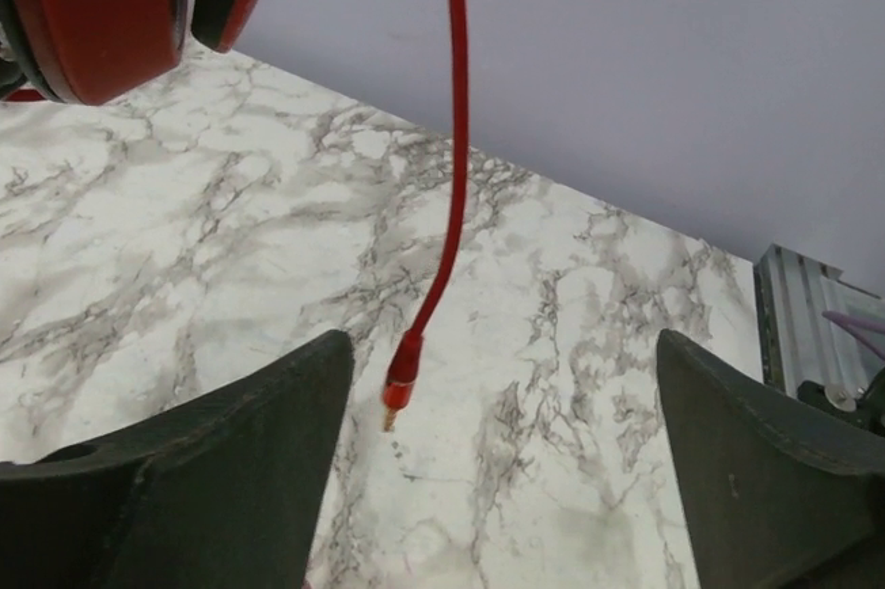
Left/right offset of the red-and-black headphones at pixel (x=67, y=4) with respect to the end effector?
left: 5.5 cm
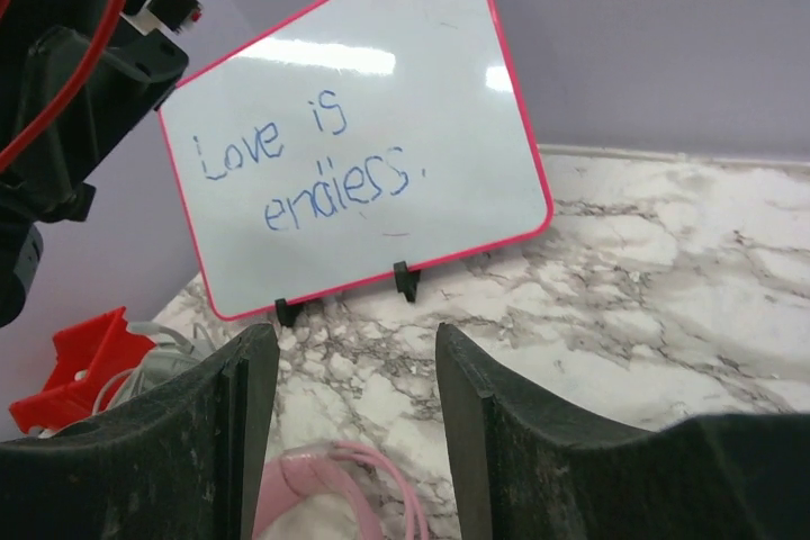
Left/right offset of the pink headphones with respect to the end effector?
left: 4.8 cm
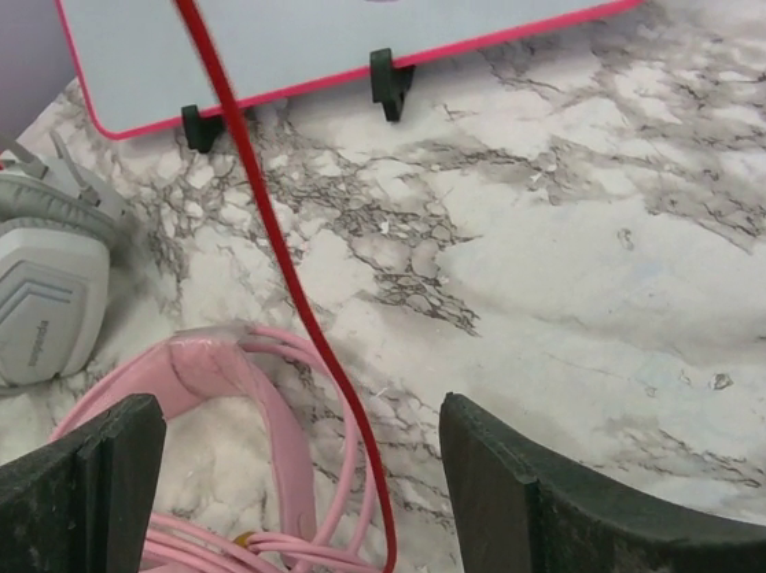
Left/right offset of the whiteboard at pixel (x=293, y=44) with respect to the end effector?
left: 1.1 cm
